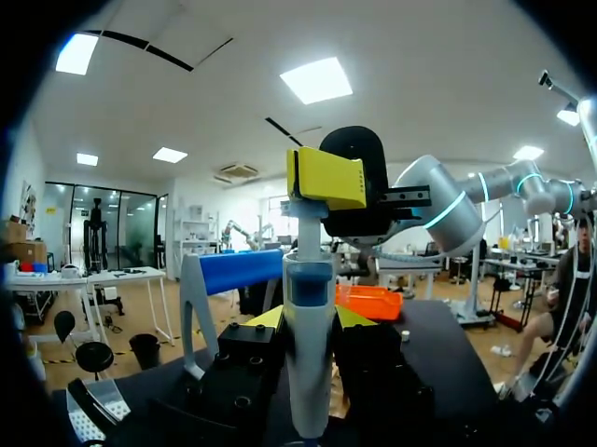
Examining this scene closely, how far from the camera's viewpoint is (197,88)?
58.86 inches

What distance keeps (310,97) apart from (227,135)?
1527 mm

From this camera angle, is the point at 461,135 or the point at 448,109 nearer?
the point at 448,109

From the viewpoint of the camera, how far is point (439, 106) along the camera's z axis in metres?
1.699

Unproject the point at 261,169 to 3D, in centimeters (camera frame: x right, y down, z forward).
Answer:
(-106.3, -147.3, 428.9)

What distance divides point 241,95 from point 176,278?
13.727ft

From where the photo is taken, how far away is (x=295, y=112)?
2206 mm

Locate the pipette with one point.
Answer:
(307, 316)

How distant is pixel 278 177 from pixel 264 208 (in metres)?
1.851

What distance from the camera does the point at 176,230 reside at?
4014 millimetres

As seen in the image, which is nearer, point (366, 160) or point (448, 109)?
point (366, 160)

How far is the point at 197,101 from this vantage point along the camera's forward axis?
172.0 centimetres

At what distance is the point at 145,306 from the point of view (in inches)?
81.75

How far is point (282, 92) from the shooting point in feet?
5.920

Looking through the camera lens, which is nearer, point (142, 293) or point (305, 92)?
point (305, 92)

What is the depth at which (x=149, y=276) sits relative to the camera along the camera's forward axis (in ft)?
4.062

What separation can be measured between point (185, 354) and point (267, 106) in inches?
100.29

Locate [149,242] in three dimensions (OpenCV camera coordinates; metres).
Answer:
(-4.529, 0.268, 4.334)
